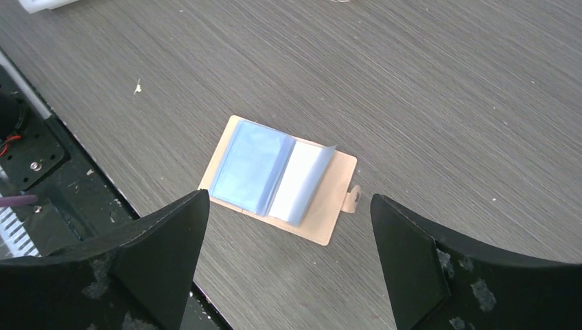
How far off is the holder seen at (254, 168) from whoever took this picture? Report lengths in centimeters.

33.6 centimeters

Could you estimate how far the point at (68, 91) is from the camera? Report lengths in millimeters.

395 millimeters

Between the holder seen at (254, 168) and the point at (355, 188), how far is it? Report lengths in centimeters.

11.6 centimeters

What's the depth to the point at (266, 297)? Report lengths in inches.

12.2 inches

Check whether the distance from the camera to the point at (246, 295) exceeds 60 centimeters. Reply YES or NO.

NO

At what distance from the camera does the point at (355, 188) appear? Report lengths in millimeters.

330 millimeters

